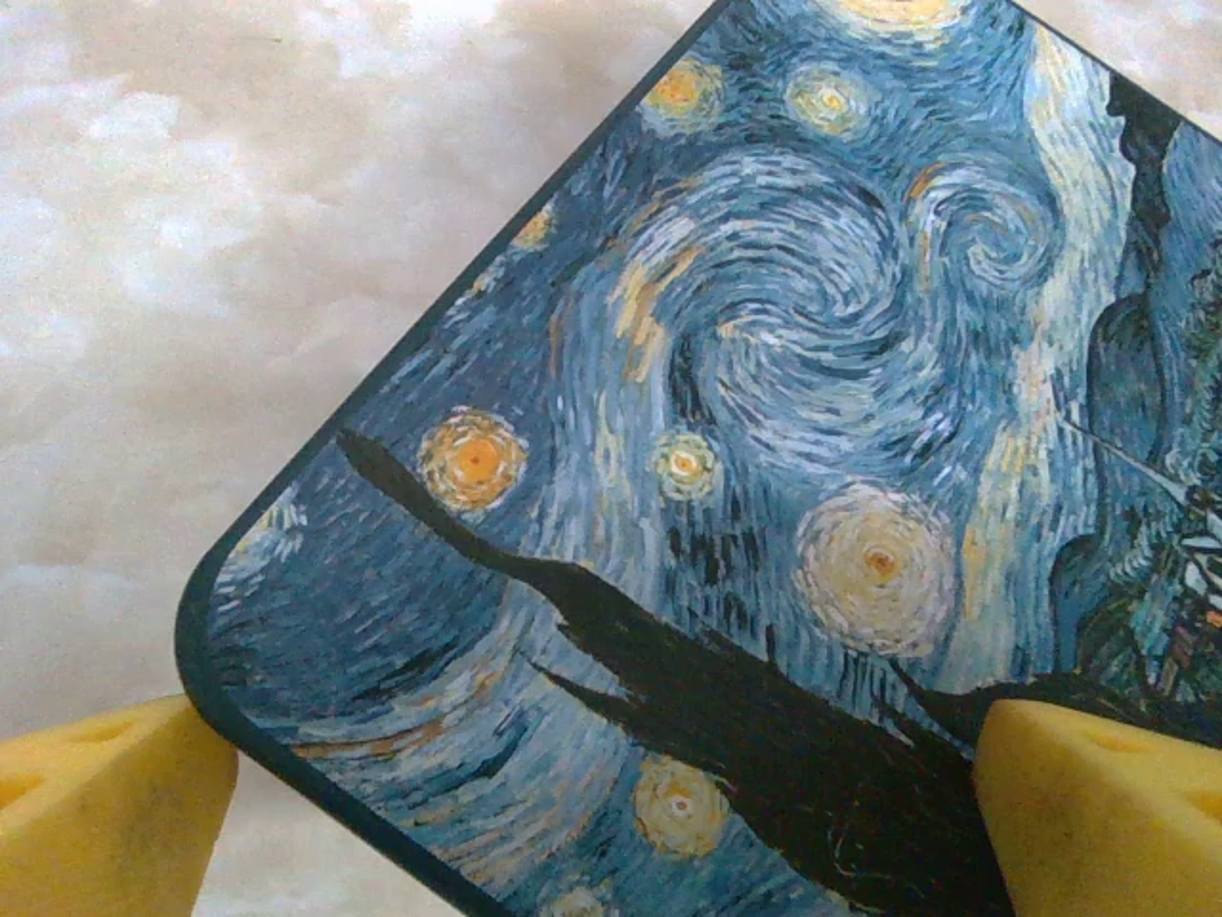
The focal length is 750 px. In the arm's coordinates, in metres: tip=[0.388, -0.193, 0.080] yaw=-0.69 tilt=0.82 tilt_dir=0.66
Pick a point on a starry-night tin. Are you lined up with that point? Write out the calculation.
Starry-night tin: at (799, 447)
Going straight down, the gripper lands at: (604, 739)
Gap right in the image: about 0.023 m
Gap up in the image: about 0.038 m
Image right, in the arm's axes = (cos(yaw), sin(yaw)) = (cos(-0.69), sin(-0.69)) = (0.771, -0.637)
Image up, in the arm's axes = (-sin(yaw), cos(yaw)) = (0.637, 0.771)
Move = gap right * image right + gap up * image up = 0.023 * (0.771, -0.637) + 0.038 * (0.637, 0.771) = (0.042, 0.015) m
New position = tip + move = (0.388, -0.193) + (0.042, 0.015) = (0.430, -0.178) m
Length of the move = sqrt(0.042^2 + 0.015^2) = 0.045 m
Lined up (within 0.02 m)? 0.045 >= 0.02, so no
